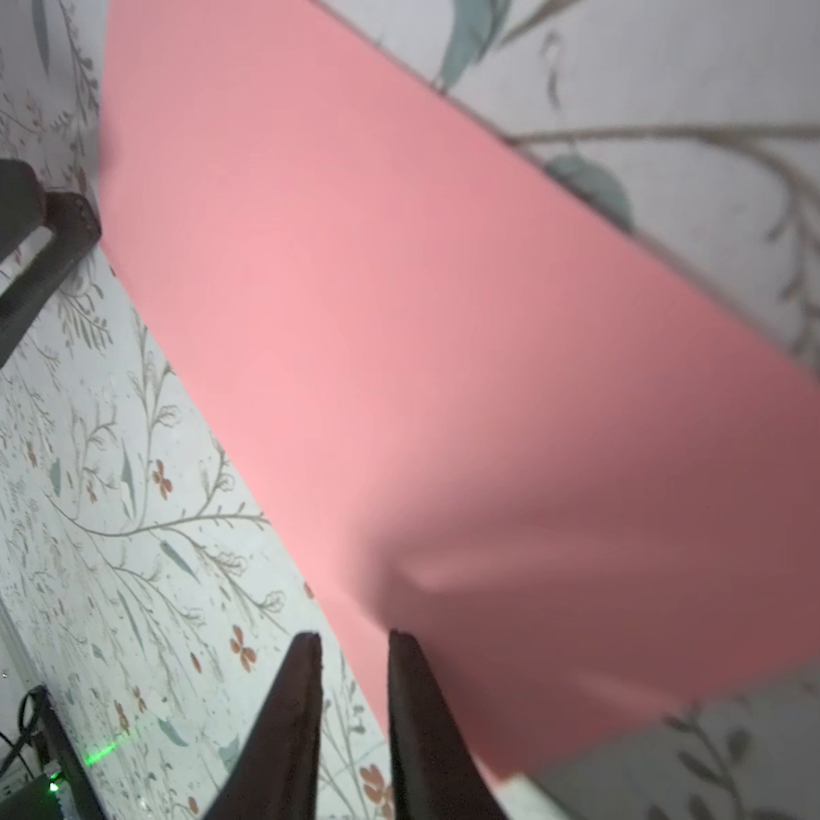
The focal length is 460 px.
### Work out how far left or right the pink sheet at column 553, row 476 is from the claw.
Around 3.1 centimetres right.

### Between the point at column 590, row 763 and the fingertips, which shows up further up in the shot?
The fingertips are further up in the shot.

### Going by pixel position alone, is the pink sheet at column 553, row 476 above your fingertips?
Yes.

